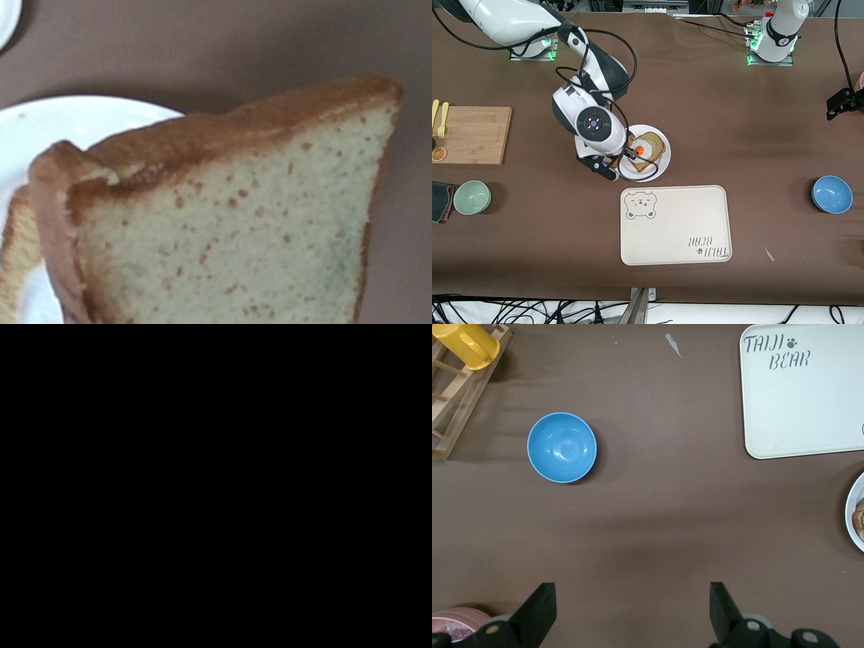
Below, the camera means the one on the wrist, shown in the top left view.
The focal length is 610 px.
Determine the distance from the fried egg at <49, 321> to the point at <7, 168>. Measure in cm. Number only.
8.7

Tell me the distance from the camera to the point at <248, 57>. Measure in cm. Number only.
30.2

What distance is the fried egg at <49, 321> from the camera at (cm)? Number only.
31.3

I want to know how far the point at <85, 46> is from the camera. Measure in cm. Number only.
28.8

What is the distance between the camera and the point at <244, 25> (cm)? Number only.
29.7

